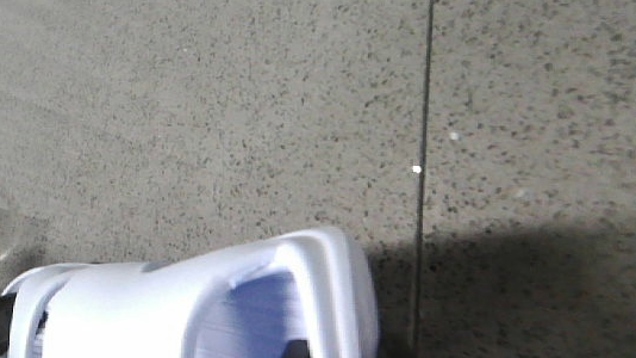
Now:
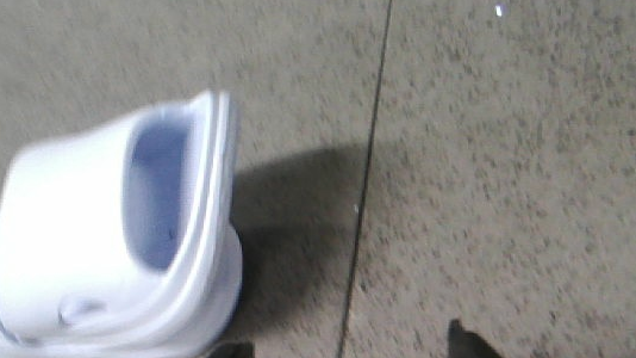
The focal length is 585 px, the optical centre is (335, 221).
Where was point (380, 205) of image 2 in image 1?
[444, 164]
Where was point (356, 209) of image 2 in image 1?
[417, 170]
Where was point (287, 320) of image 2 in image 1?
hidden
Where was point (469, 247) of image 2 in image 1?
[555, 212]
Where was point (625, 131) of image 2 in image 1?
out of view
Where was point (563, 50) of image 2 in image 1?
out of view
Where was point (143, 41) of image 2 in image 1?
out of view
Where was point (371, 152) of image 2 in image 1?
[429, 97]
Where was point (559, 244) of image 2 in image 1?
out of view
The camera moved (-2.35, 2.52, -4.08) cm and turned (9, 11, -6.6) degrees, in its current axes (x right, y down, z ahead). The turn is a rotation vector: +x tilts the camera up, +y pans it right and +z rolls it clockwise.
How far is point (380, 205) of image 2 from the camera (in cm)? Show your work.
Match in image 1: (444, 164)
Lens distortion: small
With the camera's turn undone = (444, 164) rotated by (-9, -11, 6.6) degrees = (331, 263)
Parallax in y = 263 - 205 = 58 px
Pixels from centre = 263 - 221 = 42 px
Depth = (focal length · move down - pixels from centre · move ahead) / parallax = (585 · 2.52 - 42 · (-4.08)) / 58 = (1474.2 - (-171.36)) / 58 = 1645.56 / 58 = 28.4 cm
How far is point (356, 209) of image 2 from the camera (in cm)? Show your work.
Match in image 1: (417, 170)
Lens distortion: small
With the camera's turn undone = (417, 170) rotated by (-9, -11, 6.6) degrees = (304, 265)
Parallax in y = 265 - 209 = 56 px
Pixels from centre = 265 - 221 = 44 px
Depth = (focal length · move down - pixels from centre · move ahead) / parallax = (585 · 2.52 - 44 · (-4.08)) / 56 = (1474.2 - (-179.52)) / 56 = 1653.72 / 56 = 29.5 cm
